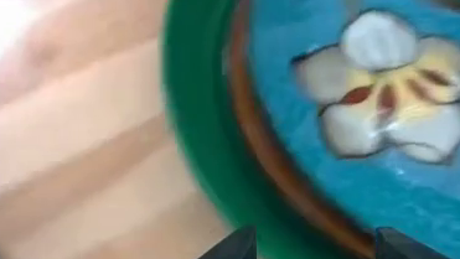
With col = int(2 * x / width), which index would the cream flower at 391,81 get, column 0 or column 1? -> column 1
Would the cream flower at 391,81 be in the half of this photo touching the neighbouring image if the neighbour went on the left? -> no
